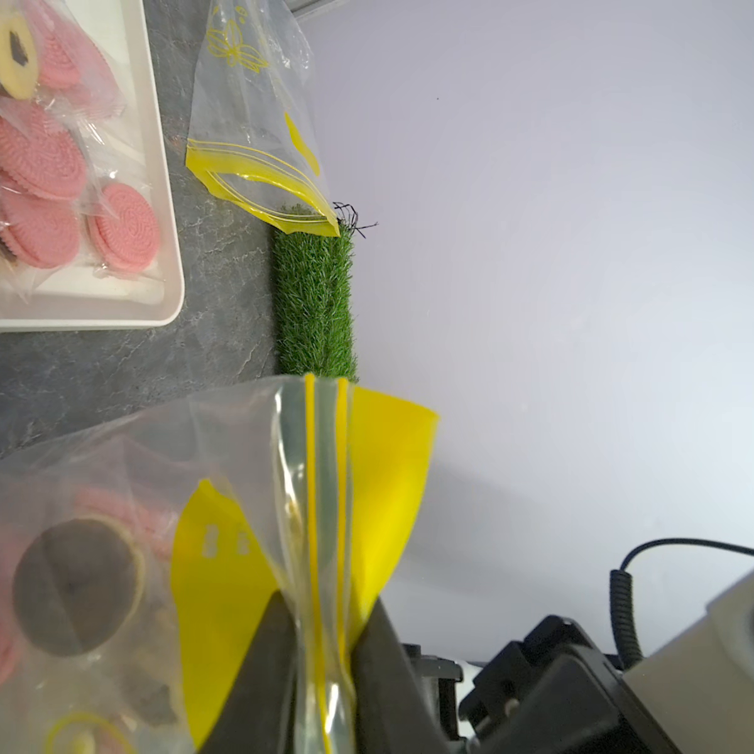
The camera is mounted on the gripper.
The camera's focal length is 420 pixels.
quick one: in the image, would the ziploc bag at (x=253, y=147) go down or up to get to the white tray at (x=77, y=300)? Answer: down
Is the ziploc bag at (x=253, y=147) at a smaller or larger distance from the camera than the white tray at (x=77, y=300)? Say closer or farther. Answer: farther
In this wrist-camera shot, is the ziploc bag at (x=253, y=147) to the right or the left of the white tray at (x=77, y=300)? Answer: right
